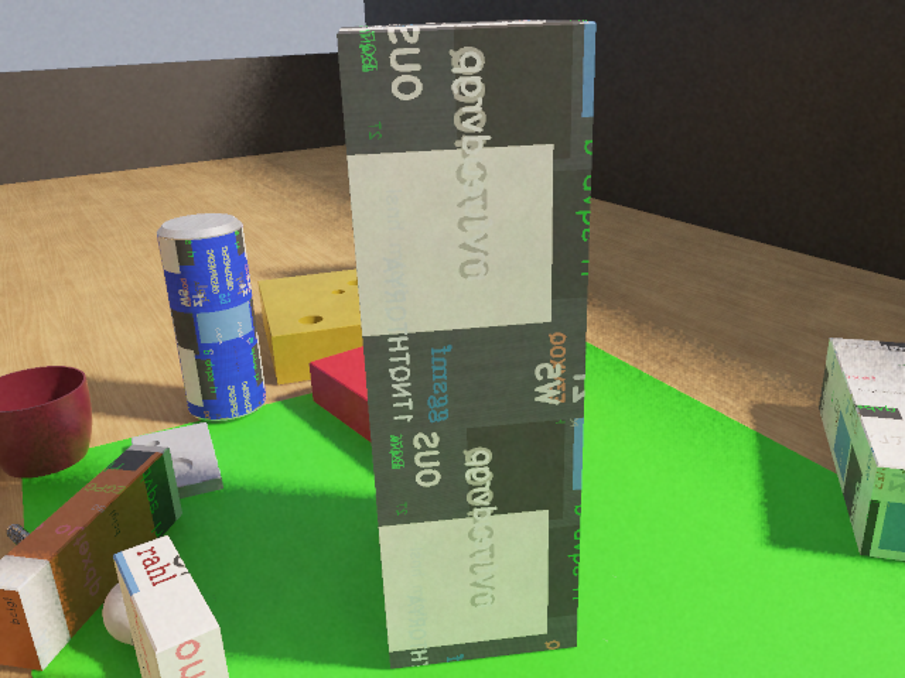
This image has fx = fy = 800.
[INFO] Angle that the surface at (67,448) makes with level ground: 77 degrees
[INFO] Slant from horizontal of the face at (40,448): 81 degrees
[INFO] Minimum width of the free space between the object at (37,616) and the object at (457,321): 4 in
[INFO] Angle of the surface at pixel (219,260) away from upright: 0 degrees
